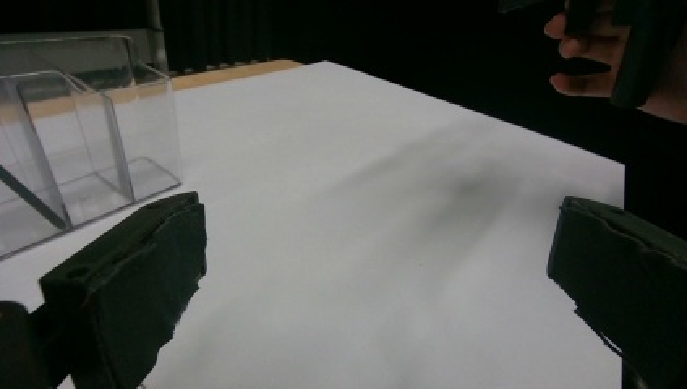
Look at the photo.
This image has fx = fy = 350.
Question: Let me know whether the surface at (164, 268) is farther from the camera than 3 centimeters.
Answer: Yep

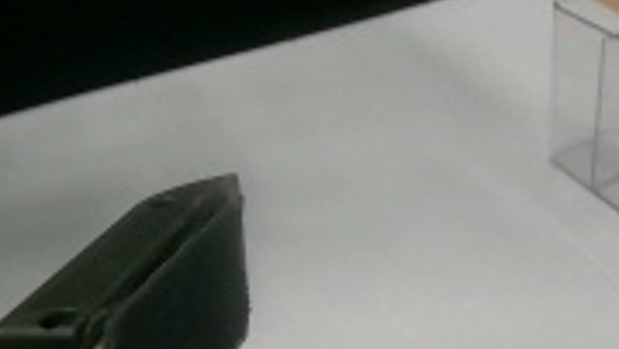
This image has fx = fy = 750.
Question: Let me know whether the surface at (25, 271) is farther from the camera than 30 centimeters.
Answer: Yep

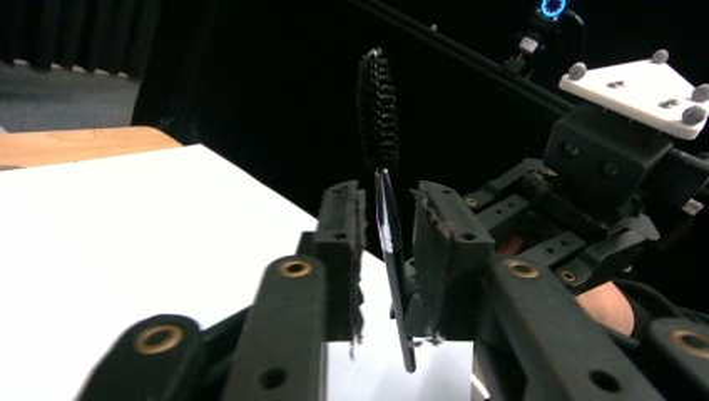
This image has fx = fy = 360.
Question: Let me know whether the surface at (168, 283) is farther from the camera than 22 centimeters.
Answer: Yep

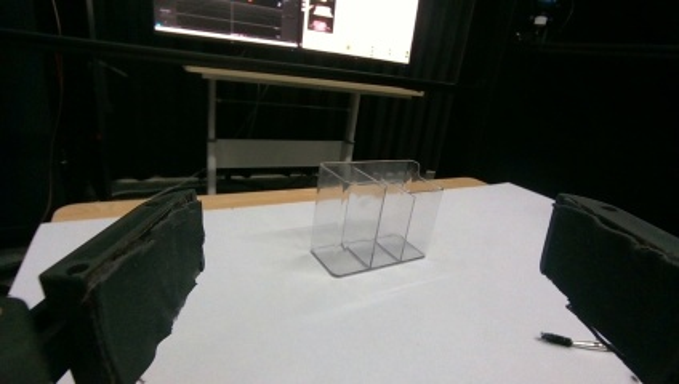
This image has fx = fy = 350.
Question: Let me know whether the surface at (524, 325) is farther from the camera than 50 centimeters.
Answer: Nope

